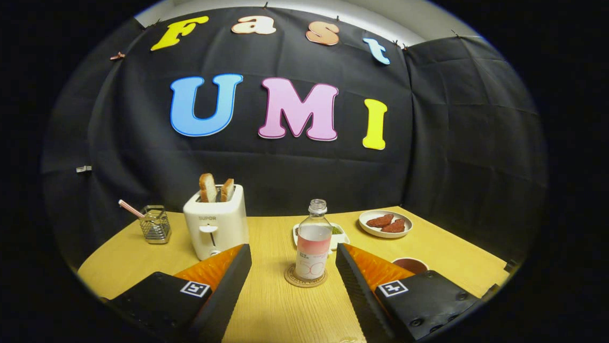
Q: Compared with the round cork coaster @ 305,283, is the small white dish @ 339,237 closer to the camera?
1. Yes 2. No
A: 2.
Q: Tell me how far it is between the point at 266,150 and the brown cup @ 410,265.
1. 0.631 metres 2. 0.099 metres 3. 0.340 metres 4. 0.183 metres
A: 1.
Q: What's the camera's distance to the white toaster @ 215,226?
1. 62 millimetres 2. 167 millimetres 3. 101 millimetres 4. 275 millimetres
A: 4.
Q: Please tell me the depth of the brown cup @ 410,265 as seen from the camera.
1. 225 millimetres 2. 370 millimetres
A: 1.
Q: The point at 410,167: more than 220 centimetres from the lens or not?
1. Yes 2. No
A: 2.
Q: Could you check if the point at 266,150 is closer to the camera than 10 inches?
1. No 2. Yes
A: 1.
